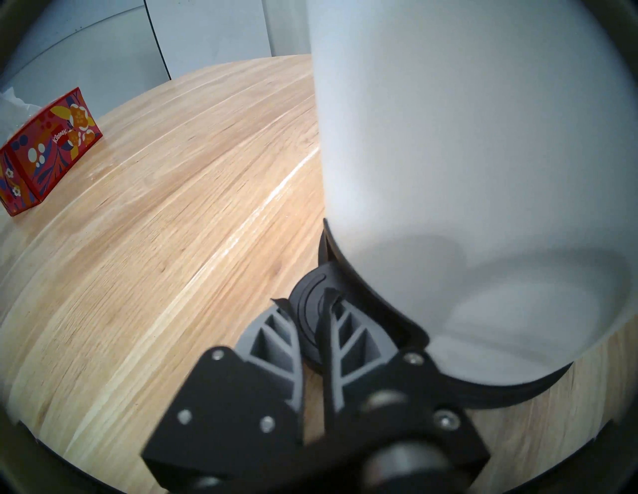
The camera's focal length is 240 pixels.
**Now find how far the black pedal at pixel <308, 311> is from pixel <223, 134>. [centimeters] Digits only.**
30.1

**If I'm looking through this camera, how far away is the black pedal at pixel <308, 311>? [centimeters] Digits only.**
11.0

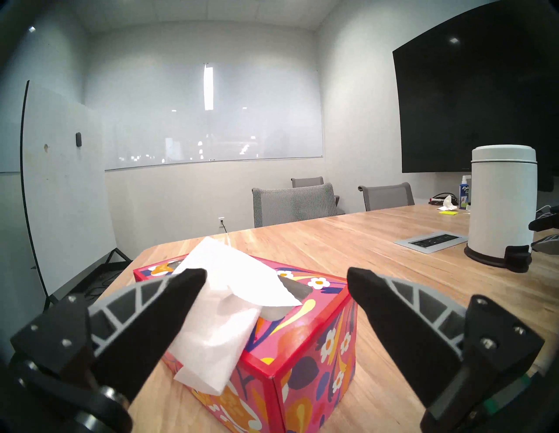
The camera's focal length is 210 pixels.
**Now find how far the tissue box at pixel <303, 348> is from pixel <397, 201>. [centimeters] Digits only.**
148.1

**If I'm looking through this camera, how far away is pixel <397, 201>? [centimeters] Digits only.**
136.8

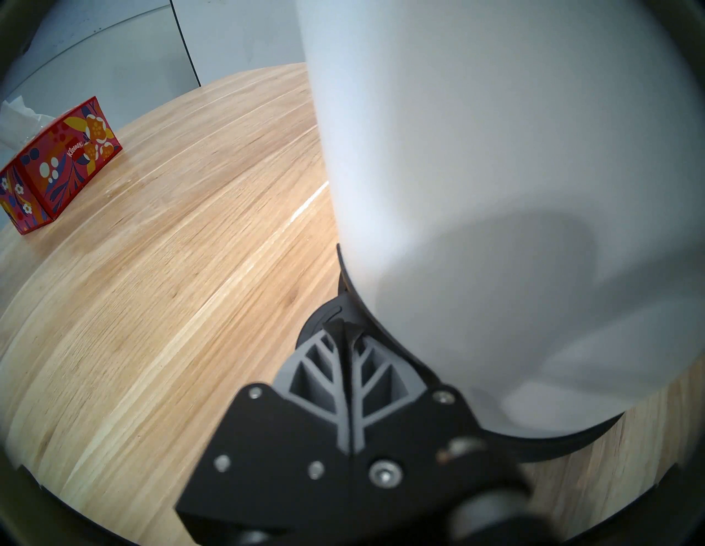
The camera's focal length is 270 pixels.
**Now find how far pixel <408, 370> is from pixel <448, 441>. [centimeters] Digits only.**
2.9

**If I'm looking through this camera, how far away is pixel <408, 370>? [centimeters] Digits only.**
8.3

